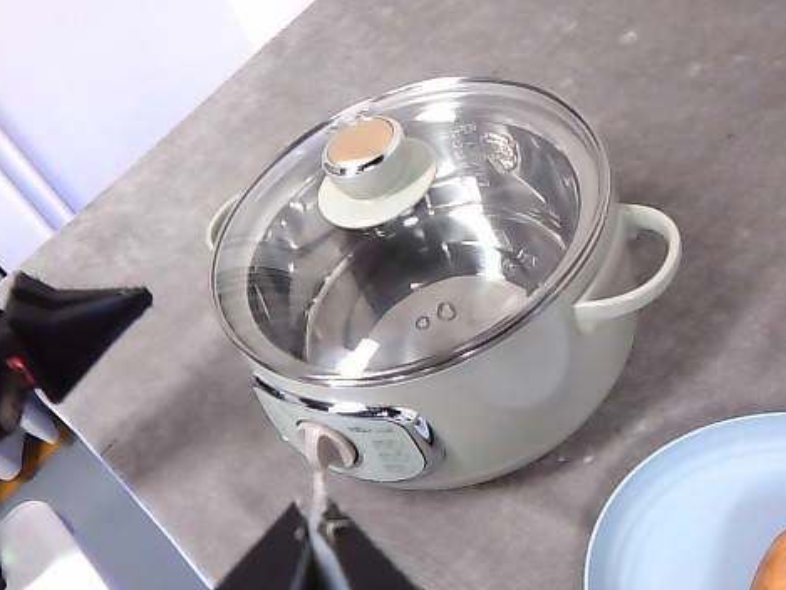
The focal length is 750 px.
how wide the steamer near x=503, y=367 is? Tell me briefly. For the steamer near x=503, y=367, the width is 24.4 centimeters.
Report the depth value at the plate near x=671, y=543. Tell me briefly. Along the camera's viewing axis, the plate near x=671, y=543 is 40.5 centimeters out.
